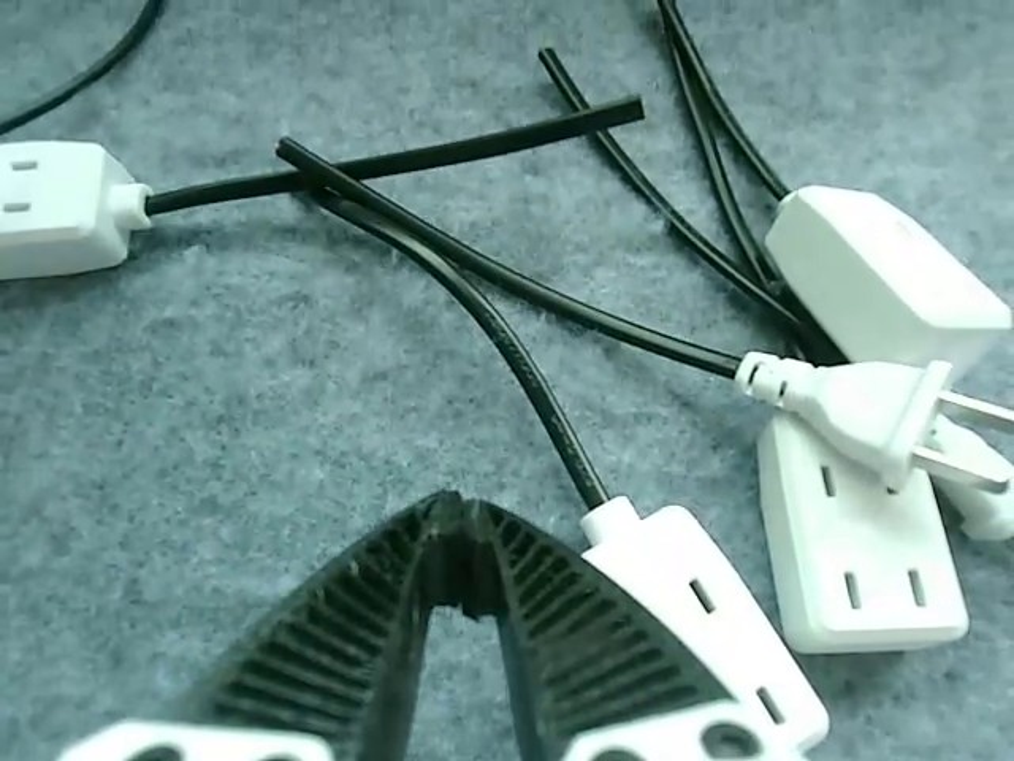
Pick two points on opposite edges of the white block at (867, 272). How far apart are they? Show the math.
Real size ≈ 5.6 cm
Opposite edges: (790, 195), (965, 370)
Size in pixels = √((965 - 790)² + (370 - 195)²) = 247 px
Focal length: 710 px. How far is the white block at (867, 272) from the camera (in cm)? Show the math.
Distance = focal length × real size / size in pixels = 710 × 5.6 / 247 = 16.1 cm
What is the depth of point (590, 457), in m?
0.17
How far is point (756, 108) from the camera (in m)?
0.21
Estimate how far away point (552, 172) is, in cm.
20.0
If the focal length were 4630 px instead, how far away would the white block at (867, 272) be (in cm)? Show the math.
Distance = focal length × real size / size in pixels = 4630 × 5.6 / 247 = 105.0 cm
